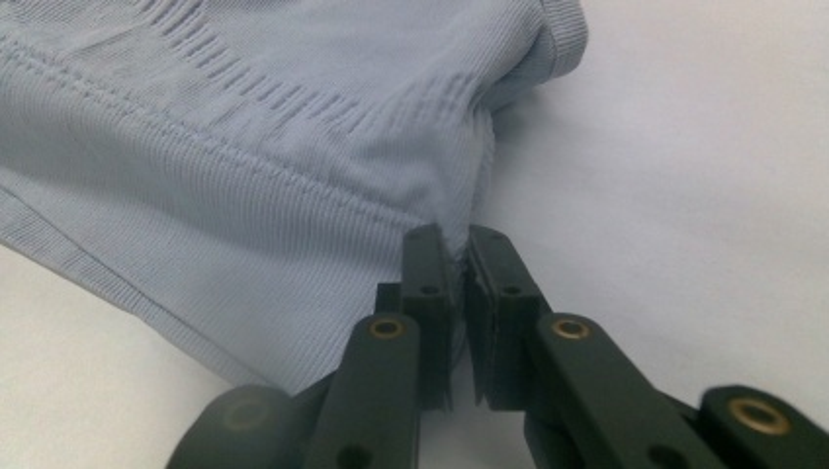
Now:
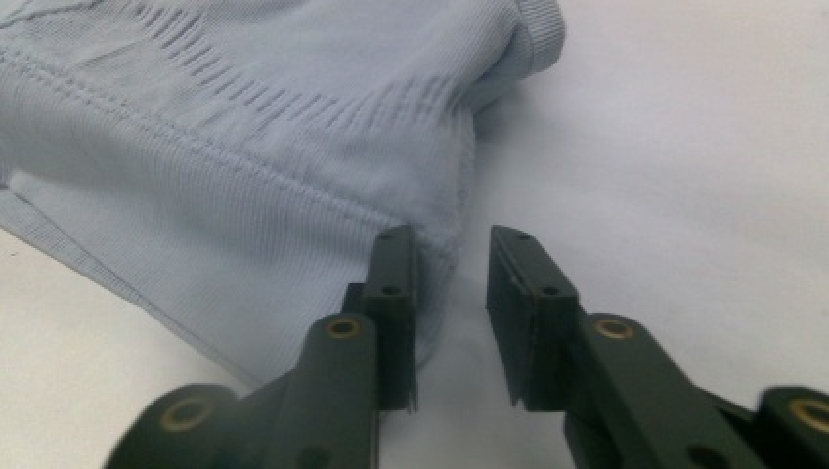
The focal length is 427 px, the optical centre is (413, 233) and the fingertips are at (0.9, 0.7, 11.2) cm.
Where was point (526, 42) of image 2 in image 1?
[550, 44]
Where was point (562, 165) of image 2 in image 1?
[577, 169]
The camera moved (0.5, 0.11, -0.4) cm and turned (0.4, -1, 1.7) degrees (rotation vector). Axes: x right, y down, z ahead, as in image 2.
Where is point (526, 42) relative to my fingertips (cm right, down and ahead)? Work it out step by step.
Match in image 1: (550, 44)
Lens distortion: small
Without the rotation = (550, 44) rotated by (-0.4, 1, -1.7) degrees = (552, 42)
Parallax in x = 552 − 526 = 26 px
Pixels from centre = 552 − 413 = 139 px
Depth = (focal length × move right − pixels from centre × move ahead) / parallax = (427 × 0.5 − 139 × (-0.4)) / 26 = (213.5 − (-55.6)) / 26 = 269.1 / 26 = 10.4 cm
Right of the camera = (x − centre x) × depth / focal length = (526 − 413) × 10.4 / 427 = 2.8 cm
Down from the camera = (y − centre y) × depth / focal length = (42 − 233) × 10.4 / 427 = -4.7 cm
Offset = (right, down, depth) − fingertips = (2.8, -4.7, 10.4) − (0.9, 0.7, 11.2) = (1.9, -5.4, -0.8) cm
Between the fingers? no
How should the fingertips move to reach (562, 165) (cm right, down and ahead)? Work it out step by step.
Match in image 1: (577, 169)
Lens distortion: small
Without the rotation = (577, 169) rotated by (-0.4, 1, -1.7) degrees = (583, 167)
Parallax in x = 583 − 562 = 21 px
Pixels from centre = 583 − 413 = 170 px
Depth = (focal length × move right − pixels from centre × move ahead) / parallax = (427 × 0.5 − 170 × (-0.4)) / 21 = (213.5 − (-68)) / 21 = 281.5 / 21 = 13.4 cm
Right of the camera = (x − centre x) × depth / focal length = (562 − 413) × 13.4 / 427 = 4.7 cm
Down from the camera = (y − centre y) × depth / focal length = (165 − 233) × 13.4 / 427 = -2.1 cm
Offset = (right, down, depth) − fingertips = (4.7, -2.1, 13.4) − (0.9, 0.7, 11.2) = (3.8, -2.8, 2.2) cm
Between the fingers? no
